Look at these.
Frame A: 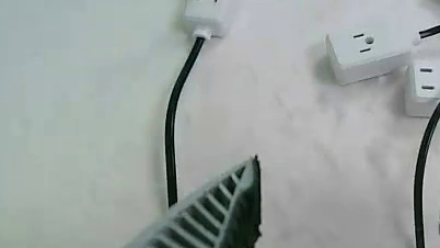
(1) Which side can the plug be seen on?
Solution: Right.
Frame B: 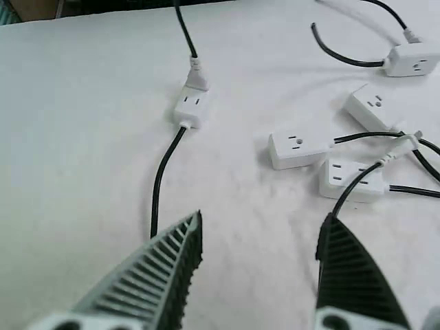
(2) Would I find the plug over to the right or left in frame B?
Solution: Right.
